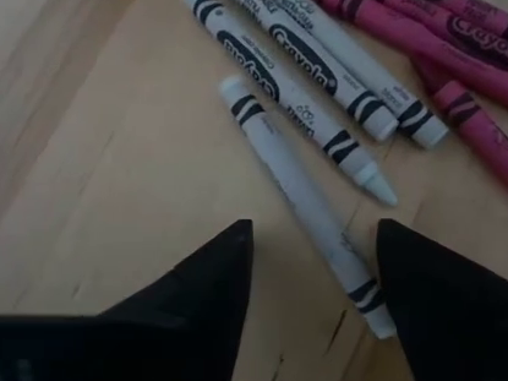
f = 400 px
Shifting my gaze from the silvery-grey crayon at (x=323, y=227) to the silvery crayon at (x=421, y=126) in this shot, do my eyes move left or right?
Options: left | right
right
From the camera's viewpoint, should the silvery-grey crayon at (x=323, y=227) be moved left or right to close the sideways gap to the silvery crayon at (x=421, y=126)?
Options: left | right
right
